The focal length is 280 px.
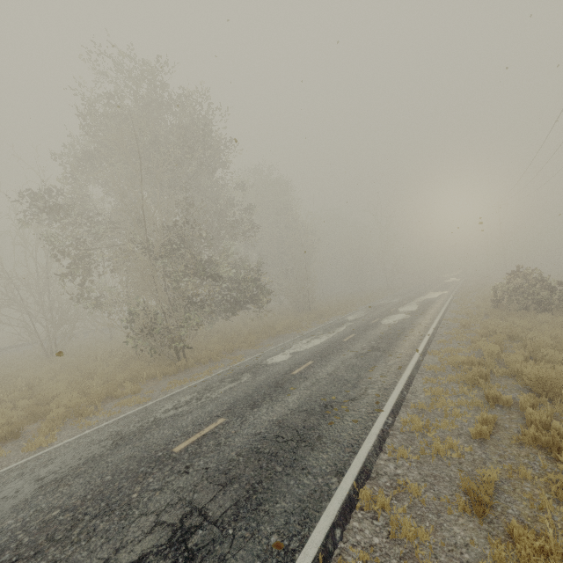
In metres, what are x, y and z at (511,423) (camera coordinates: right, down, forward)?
(5.00, 3.09, 6.12)

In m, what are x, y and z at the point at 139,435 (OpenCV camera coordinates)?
(-3.60, 3.89, 7.13)

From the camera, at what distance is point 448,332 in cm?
1469

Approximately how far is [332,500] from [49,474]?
232 inches

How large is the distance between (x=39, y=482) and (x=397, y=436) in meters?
7.43

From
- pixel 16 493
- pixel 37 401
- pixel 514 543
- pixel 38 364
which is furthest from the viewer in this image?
pixel 38 364

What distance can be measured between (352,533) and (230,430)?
140 inches

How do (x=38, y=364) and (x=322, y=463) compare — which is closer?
(x=322, y=463)

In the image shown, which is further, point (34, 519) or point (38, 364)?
point (38, 364)

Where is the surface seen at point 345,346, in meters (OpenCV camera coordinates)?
(3.02, 3.06, 13.31)

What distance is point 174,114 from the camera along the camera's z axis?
53.1 ft

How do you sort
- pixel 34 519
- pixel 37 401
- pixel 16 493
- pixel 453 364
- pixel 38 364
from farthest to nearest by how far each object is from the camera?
pixel 38 364, pixel 37 401, pixel 453 364, pixel 16 493, pixel 34 519

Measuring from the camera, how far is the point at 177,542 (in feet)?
12.8

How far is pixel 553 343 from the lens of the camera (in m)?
10.6

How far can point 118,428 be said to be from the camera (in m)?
7.73

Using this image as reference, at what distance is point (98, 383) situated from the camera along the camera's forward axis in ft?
42.1

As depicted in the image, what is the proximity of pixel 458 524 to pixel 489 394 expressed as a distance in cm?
403

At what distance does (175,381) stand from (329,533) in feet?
31.5

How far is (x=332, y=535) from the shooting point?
153 inches

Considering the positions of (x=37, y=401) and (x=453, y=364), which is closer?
(x=453, y=364)

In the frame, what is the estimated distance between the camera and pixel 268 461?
546cm

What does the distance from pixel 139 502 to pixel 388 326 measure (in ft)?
48.1

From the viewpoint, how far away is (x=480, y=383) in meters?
8.02
